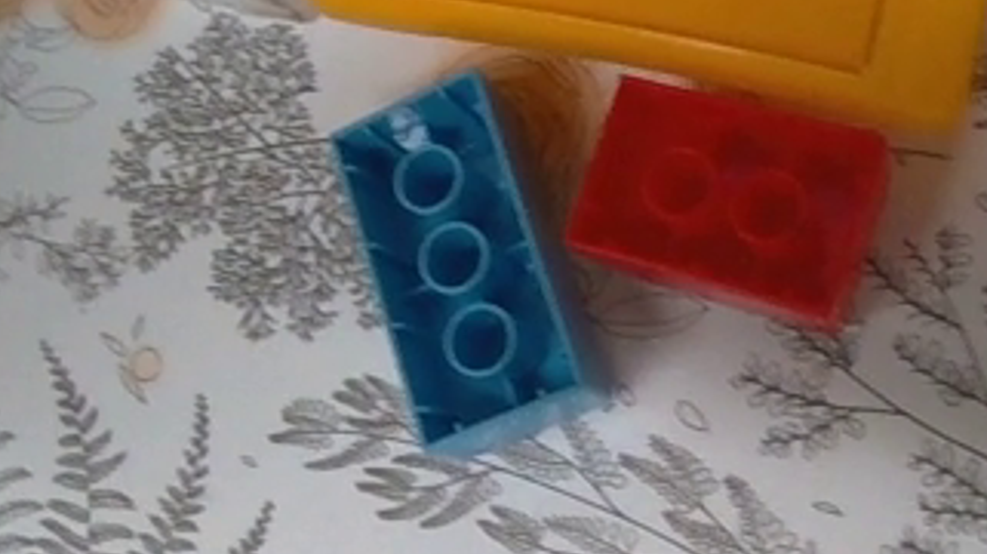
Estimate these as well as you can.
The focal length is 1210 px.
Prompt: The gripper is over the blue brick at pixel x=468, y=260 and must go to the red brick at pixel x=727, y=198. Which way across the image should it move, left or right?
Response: Right

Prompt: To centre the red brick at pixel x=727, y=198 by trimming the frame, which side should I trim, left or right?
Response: Left

